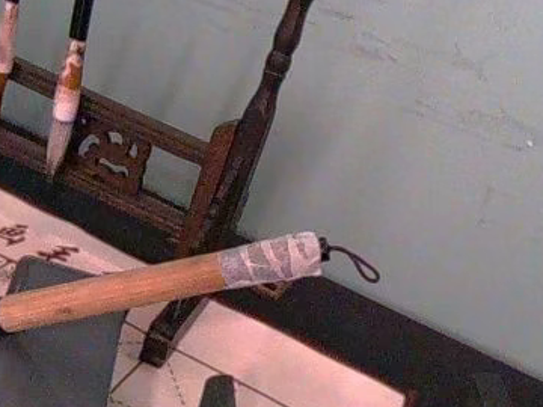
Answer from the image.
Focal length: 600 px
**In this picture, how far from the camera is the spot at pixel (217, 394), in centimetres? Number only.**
15.7

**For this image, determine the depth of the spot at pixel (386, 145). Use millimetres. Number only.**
401

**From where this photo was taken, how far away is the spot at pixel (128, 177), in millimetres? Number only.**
341

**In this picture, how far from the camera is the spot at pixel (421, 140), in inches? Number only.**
15.4

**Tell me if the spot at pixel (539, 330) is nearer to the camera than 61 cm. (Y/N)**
Y

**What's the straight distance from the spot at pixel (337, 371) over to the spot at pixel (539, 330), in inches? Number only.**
6.4

